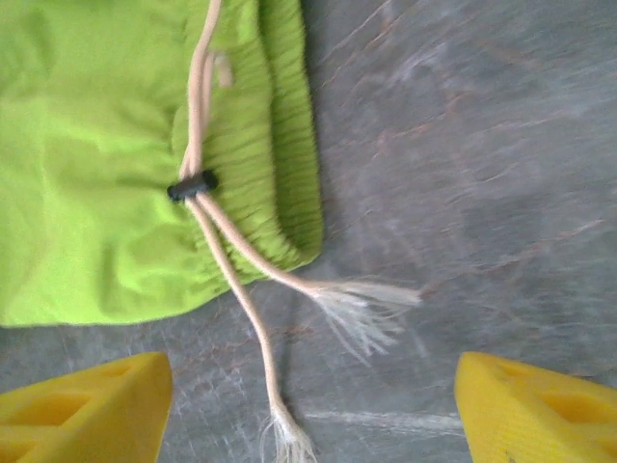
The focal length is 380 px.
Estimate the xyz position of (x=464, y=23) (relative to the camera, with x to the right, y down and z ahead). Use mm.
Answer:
(62, -84, 152)

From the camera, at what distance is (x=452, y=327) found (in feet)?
0.510

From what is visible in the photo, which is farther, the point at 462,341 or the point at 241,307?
the point at 241,307

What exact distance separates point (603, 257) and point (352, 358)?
0.352 feet

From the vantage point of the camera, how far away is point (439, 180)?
0.517 ft

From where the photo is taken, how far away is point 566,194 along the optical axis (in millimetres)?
138

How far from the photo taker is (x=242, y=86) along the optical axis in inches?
6.65

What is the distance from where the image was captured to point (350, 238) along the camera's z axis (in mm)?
175

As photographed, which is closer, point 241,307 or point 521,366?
point 521,366

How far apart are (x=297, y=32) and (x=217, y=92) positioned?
0.154ft

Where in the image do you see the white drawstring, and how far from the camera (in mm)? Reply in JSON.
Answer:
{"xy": [240, 289], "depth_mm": 169}

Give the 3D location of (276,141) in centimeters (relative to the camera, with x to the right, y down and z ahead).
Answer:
(-1.7, -4.1, 17.9)

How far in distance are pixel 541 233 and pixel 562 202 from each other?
14mm

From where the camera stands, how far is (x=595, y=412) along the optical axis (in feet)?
0.216

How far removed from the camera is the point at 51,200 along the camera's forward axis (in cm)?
18.8

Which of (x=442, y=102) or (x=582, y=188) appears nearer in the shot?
(x=582, y=188)

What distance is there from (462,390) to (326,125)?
0.423 feet

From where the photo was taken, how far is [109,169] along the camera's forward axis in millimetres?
181
